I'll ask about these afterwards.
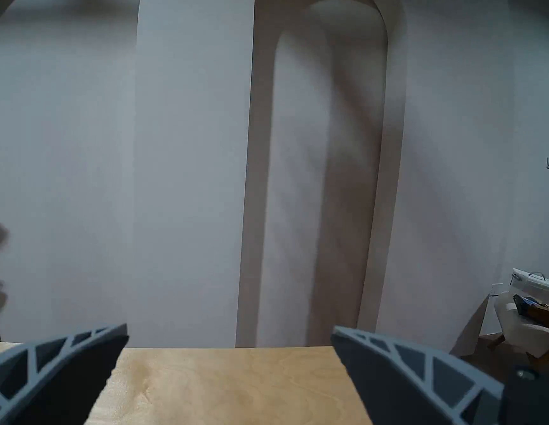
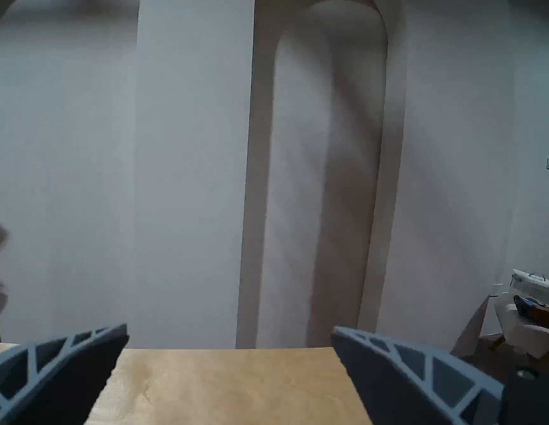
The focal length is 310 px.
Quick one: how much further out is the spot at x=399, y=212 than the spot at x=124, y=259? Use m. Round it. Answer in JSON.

{"estimate_m": 0.2}

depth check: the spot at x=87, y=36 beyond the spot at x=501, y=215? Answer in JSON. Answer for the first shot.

{"estimate": false}

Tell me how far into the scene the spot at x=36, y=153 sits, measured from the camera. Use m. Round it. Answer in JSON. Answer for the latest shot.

{"estimate_m": 1.3}

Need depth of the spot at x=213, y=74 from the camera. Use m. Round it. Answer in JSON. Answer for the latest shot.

{"estimate_m": 1.3}

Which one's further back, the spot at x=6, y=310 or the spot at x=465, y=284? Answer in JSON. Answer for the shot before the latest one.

{"estimate": "spot at x=465, y=284"}

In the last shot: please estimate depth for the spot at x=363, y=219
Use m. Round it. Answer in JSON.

{"estimate_m": 1.9}

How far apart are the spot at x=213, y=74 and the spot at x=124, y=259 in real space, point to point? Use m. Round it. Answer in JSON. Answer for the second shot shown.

{"estimate_m": 1.0}

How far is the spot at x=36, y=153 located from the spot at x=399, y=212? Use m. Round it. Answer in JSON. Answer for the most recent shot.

{"estimate_m": 1.9}

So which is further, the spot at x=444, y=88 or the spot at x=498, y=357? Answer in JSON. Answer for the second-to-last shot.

{"estimate": "spot at x=498, y=357"}

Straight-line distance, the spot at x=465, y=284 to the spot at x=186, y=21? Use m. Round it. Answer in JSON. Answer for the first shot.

{"estimate_m": 2.1}

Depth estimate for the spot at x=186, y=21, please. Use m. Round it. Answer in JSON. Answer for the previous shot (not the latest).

{"estimate_m": 1.3}

